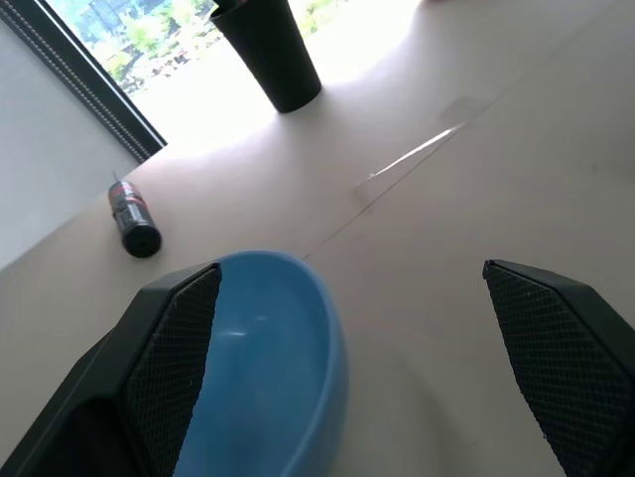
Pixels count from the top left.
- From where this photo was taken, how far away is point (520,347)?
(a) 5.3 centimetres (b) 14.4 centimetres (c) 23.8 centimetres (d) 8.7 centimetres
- d
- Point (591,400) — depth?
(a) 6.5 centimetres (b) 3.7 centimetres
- a
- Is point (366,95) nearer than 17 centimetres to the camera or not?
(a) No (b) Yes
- a
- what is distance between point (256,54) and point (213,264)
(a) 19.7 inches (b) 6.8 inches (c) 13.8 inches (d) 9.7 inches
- c
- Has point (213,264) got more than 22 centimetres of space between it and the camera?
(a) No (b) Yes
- a
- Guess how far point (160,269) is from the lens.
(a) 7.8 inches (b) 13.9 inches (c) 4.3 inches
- b
